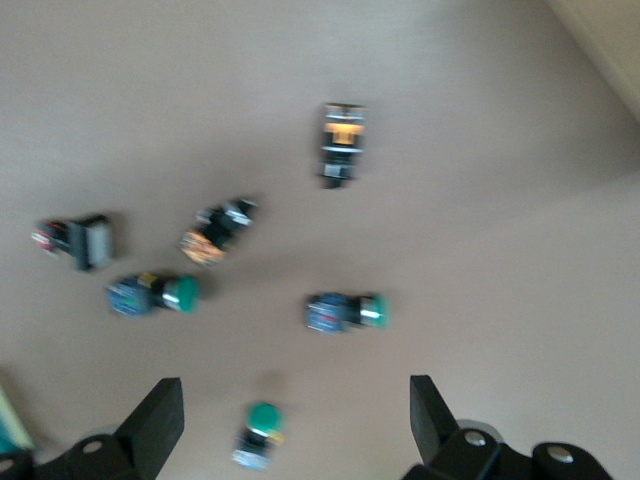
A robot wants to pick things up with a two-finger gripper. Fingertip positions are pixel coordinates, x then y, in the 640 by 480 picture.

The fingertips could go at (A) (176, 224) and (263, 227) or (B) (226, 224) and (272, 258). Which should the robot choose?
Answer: A

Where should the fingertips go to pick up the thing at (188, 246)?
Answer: [[196, 205], [243, 242]]

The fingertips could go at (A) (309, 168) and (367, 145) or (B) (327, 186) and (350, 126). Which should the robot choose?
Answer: A

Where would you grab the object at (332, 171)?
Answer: [[312, 146], [365, 149]]

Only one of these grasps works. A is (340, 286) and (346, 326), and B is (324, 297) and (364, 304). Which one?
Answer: A

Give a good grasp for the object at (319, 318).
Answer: [[333, 274], [340, 338]]

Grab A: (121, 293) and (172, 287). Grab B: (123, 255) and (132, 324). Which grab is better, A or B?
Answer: B

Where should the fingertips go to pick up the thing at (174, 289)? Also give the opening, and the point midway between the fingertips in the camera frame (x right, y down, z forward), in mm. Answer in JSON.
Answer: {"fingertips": [[153, 266], [161, 312]], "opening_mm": 54, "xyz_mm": [-172, 50, 401]}

